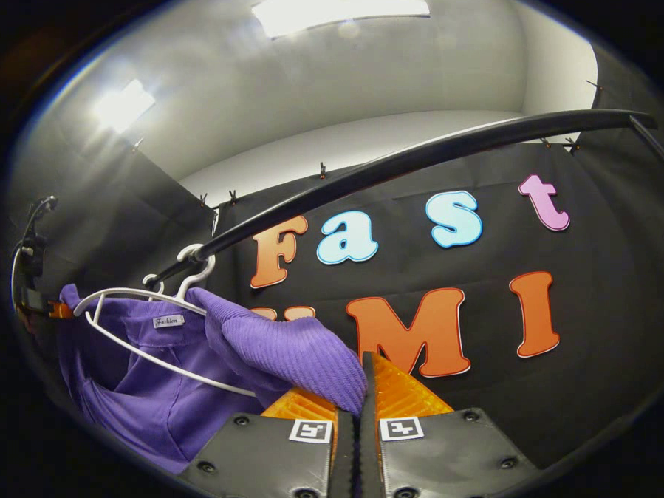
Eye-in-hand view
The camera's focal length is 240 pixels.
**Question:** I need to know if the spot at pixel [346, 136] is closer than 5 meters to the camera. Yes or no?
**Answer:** yes

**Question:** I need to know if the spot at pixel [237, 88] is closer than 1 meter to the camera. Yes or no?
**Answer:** no

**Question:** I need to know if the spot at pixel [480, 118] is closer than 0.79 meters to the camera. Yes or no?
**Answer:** no

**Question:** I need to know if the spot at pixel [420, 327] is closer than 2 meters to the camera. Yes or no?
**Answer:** yes

